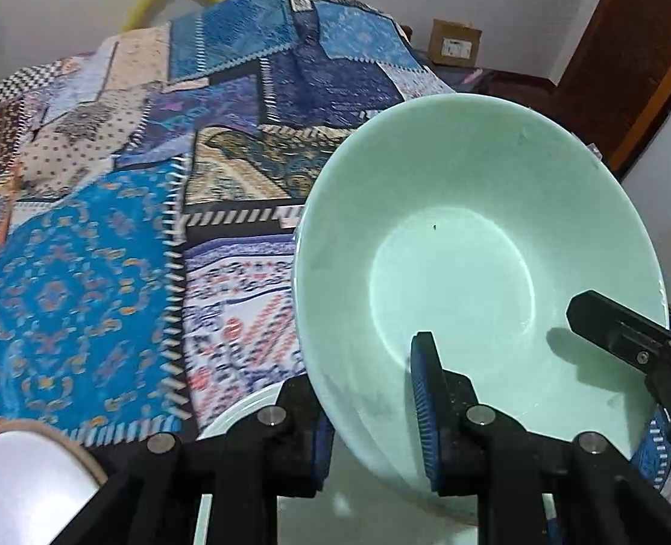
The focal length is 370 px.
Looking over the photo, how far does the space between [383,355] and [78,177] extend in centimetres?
53.0

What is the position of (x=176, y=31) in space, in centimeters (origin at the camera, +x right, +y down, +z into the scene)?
(-34.5, -48.3, 59.5)

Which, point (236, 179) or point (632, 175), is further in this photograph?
point (632, 175)

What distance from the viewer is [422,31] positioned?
57.57 inches

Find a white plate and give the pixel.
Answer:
(23, 495)

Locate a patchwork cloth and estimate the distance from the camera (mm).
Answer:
(89, 284), 265 mm

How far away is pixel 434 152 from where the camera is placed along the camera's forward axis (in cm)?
13.1

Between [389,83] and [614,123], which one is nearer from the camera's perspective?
[389,83]

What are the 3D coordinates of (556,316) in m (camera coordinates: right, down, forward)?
(0.095, 0.020, 0.140)

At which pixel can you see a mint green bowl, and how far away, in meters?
[475, 248], 0.149 meters

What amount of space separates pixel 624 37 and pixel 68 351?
2.358 meters

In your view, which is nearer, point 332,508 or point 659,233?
point 332,508

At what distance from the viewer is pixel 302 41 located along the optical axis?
0.563 meters

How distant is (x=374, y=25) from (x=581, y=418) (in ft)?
2.533

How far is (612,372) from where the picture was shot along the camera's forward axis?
0.116 m

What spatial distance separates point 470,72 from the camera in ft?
4.282

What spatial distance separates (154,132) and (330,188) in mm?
446

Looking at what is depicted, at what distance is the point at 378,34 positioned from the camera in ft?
2.056

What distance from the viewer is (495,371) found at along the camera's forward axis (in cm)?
13.0

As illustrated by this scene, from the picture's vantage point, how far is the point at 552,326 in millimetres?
139
